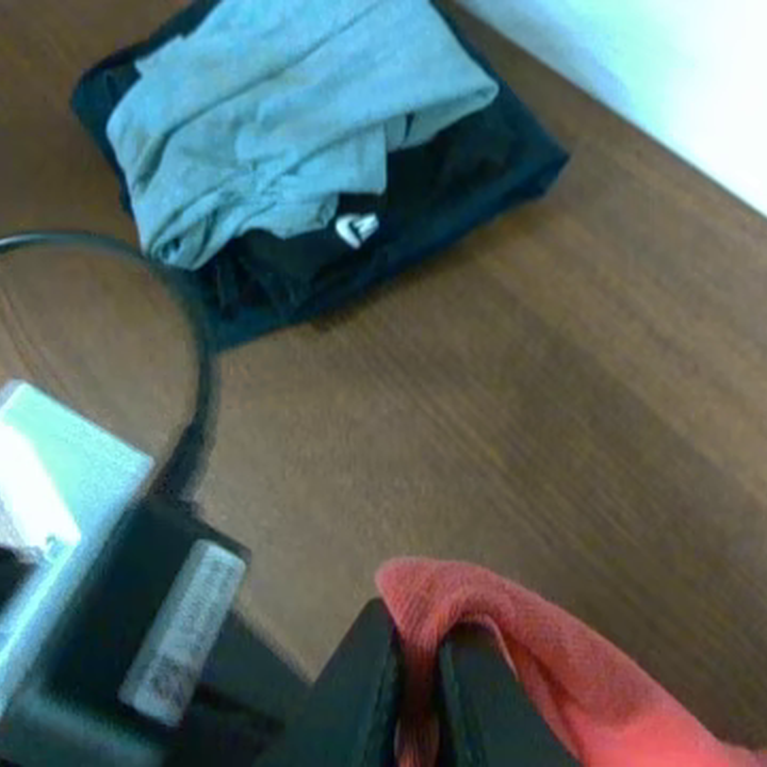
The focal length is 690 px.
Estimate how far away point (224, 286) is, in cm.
43.7
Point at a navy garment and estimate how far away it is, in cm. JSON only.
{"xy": [278, 280], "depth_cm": 42.7}
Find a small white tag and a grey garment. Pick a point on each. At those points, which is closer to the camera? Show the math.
Small white tag: pixel (182, 635), depth: about 11.4 cm
Grey garment: pixel (263, 118), depth: about 40.7 cm
Depths: 11.4 < 40.7
Answer: small white tag
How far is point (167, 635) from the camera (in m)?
0.11
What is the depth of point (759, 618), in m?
0.36
